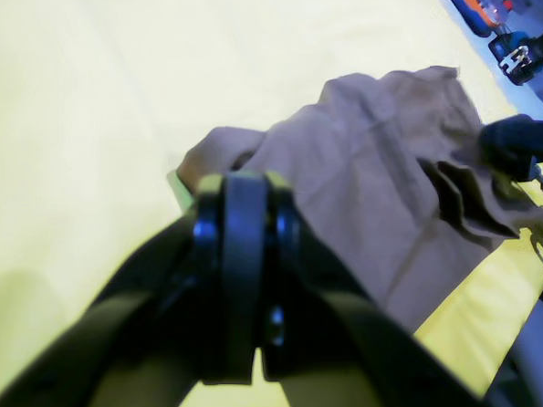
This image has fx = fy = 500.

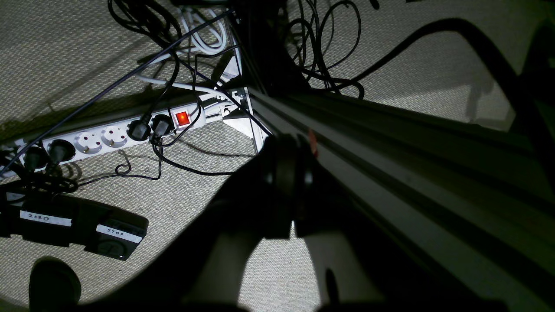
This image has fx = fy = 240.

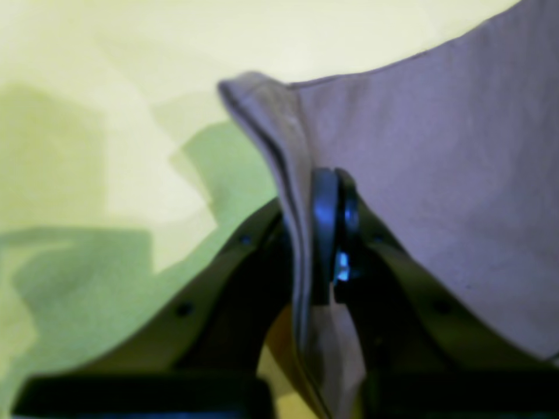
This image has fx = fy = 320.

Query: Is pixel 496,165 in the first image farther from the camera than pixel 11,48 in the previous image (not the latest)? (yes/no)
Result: Yes.
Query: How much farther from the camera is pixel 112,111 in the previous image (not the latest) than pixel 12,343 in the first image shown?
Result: 23.9 cm.
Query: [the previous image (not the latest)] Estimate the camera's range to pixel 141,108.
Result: 41.6 cm.
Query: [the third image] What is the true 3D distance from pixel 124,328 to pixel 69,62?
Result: 9.5 cm.
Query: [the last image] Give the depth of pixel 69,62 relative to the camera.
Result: 11.7 cm.
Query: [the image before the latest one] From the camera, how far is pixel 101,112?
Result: 40.7 cm.
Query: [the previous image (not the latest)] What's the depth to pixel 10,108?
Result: 35.6 cm.
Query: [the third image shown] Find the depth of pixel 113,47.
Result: 12.1 cm.
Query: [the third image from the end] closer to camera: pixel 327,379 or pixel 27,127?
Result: Pixel 327,379.
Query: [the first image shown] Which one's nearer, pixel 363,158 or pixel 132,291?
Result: Pixel 132,291.
